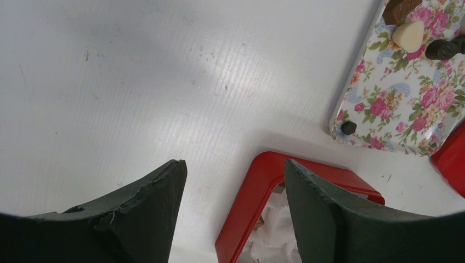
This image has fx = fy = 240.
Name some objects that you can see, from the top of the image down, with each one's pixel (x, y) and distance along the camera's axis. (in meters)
- beige round object: [408, 36]; 0.269 m
- black plastic knob: [439, 49]; 0.284 m
- floral tray: [392, 99]; 0.317 m
- small black hexagonal object: [348, 127]; 0.309 m
- red plastic object: [266, 171]; 0.274 m
- white crumpled paper: [275, 241]; 0.346 m

